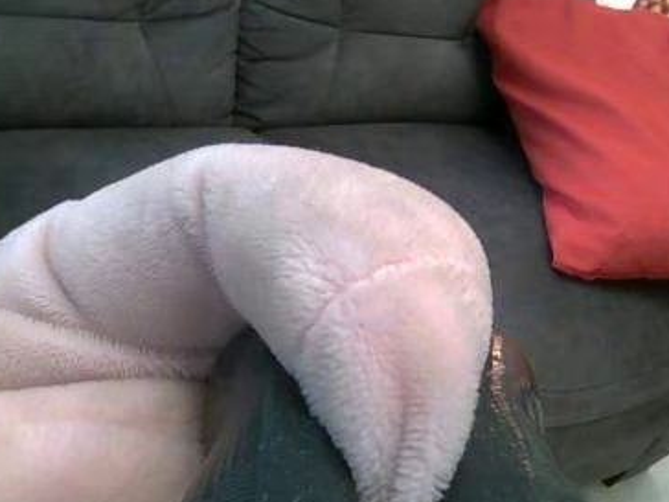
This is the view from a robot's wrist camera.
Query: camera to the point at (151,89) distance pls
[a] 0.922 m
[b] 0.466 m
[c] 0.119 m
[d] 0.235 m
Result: a
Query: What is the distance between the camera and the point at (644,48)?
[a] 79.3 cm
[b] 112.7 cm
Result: b
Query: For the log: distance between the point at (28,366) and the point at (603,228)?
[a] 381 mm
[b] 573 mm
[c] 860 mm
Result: c
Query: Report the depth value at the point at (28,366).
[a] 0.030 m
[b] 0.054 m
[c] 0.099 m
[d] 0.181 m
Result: c
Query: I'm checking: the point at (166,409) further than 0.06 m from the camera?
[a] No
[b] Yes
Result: b
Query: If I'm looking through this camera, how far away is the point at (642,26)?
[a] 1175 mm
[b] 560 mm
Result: a
